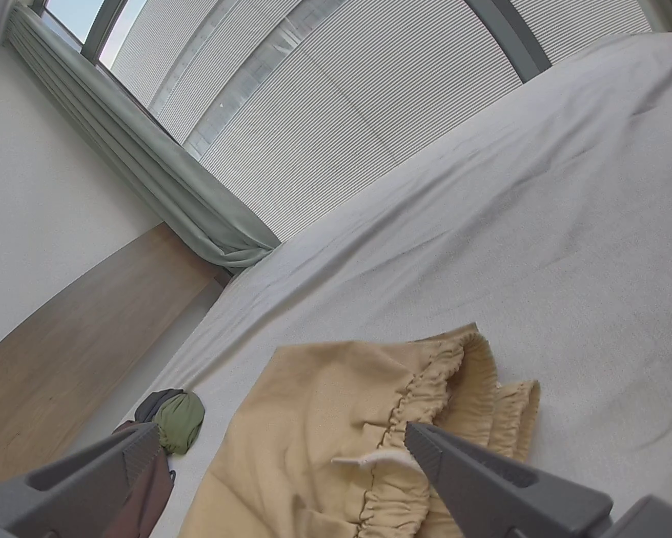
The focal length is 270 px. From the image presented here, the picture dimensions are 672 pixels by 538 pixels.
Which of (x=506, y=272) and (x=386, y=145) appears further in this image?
(x=386, y=145)

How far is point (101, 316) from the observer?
71.6 cm

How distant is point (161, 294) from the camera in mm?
961

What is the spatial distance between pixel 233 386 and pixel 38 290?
2.993ft

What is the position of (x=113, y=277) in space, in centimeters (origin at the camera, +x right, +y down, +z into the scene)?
(-87.3, 1.7, 82.2)

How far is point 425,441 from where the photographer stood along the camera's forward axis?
0.256 feet

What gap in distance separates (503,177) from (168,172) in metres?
1.236

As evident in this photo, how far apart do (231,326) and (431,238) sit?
52.8cm

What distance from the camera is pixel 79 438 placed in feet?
1.550

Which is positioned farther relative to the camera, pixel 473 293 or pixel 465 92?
pixel 465 92

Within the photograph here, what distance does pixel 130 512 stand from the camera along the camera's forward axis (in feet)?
0.637

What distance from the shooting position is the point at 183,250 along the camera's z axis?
1.160 m

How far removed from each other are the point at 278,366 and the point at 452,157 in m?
0.595

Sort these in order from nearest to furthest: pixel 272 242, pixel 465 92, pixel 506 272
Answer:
pixel 506 272, pixel 465 92, pixel 272 242

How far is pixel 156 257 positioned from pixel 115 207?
35.4 centimetres

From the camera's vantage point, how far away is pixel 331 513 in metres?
0.100

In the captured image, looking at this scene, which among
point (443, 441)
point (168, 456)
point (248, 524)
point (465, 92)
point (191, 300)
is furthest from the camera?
point (191, 300)

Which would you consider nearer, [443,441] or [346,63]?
[443,441]

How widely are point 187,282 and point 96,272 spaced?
16.06 inches

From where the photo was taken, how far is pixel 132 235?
3.296 feet

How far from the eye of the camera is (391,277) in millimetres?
347

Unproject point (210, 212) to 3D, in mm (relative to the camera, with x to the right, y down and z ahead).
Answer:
(-566, -270, 1127)

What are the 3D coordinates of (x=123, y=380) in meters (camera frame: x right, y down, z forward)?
(-0.743, 0.395, 0.701)
